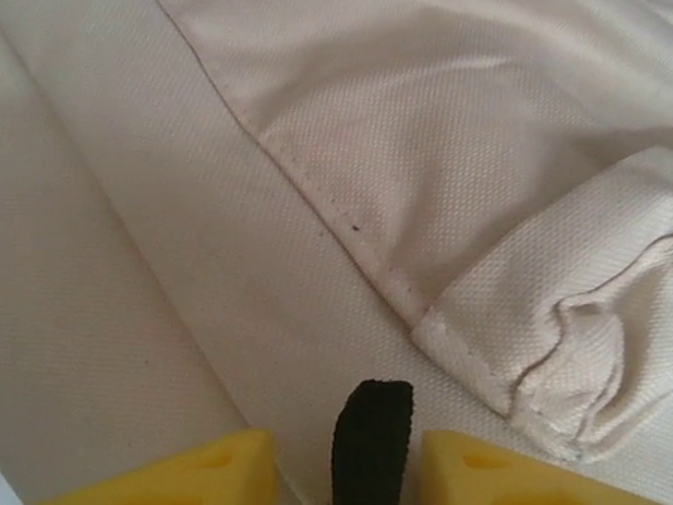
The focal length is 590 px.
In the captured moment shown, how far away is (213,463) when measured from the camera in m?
0.081

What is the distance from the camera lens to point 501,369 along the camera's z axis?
0.098 m

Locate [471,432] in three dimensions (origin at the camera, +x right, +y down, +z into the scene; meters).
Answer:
(0.023, 0.030, 0.101)

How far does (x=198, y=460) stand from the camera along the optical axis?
8.1 cm

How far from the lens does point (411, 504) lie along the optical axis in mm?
93

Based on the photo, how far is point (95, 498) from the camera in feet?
0.234

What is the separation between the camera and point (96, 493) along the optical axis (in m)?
0.072

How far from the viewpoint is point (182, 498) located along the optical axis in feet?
0.239

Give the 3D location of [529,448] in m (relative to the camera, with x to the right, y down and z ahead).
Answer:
(0.032, 0.033, 0.100)

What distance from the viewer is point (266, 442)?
0.088 meters

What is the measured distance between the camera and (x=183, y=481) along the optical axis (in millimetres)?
75
